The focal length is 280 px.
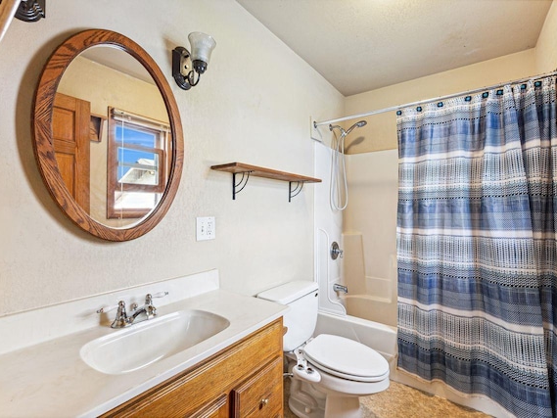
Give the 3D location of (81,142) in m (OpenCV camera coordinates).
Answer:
(-0.70, -0.24, 0.98)

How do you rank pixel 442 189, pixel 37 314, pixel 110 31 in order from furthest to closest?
pixel 442 189 → pixel 110 31 → pixel 37 314

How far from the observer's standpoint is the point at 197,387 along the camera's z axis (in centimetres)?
82

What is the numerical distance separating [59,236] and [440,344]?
224 cm

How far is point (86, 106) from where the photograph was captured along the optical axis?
1.00m

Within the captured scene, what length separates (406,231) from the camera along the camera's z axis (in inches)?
79.4

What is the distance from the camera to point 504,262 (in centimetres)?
166

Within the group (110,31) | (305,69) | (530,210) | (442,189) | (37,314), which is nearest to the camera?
(37,314)

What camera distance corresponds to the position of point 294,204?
2082 millimetres

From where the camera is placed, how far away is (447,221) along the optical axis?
1874 mm

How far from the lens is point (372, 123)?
276cm

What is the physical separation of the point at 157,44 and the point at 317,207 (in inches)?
63.3

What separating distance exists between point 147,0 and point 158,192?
82cm

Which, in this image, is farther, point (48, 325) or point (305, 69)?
point (305, 69)

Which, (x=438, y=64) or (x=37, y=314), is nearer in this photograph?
(x=37, y=314)

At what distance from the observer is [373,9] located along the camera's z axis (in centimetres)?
167

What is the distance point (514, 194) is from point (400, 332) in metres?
1.16

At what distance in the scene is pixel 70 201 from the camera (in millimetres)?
947

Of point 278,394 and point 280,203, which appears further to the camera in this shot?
point 280,203

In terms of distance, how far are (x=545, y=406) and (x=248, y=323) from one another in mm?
1761

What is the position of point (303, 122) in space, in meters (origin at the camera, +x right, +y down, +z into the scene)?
(0.20, -0.69, 2.22)

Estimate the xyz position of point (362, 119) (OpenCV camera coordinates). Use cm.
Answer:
(84, -89, 279)

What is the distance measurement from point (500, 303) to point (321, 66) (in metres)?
2.11
